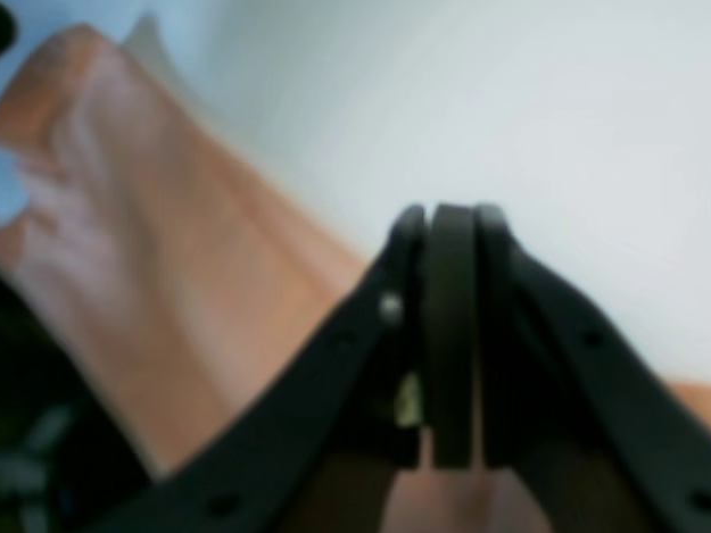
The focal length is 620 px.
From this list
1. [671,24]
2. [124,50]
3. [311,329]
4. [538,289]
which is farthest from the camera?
[124,50]

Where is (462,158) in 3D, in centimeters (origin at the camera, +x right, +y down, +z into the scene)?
(4.2, -4.2, 24.0)

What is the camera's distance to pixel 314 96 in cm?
30.1

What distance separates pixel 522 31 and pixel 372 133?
7.6 cm

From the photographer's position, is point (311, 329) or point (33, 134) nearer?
point (311, 329)

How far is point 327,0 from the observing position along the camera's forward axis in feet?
1.00

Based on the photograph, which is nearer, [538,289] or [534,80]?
[538,289]

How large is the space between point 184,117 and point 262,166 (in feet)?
0.24

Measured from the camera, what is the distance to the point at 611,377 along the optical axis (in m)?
0.07

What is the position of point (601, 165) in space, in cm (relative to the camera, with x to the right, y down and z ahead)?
(8.3, -3.5, 20.2)

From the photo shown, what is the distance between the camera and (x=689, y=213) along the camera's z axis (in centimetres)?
18.0

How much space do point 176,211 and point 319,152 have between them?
0.10 m

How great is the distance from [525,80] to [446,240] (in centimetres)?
15.1

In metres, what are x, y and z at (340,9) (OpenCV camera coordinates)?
(-0.005, -0.120, 0.299)

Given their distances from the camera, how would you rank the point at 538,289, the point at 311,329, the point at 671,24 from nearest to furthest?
the point at 538,289
the point at 671,24
the point at 311,329

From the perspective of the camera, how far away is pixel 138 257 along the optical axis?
1.213 ft

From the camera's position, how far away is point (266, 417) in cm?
7.3

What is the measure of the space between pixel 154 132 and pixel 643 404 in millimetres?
352

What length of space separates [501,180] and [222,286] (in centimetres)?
15.3

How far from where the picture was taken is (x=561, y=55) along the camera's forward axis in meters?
0.22

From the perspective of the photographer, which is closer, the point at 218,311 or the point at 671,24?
the point at 671,24

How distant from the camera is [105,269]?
1.268 ft

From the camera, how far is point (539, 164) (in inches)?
8.55
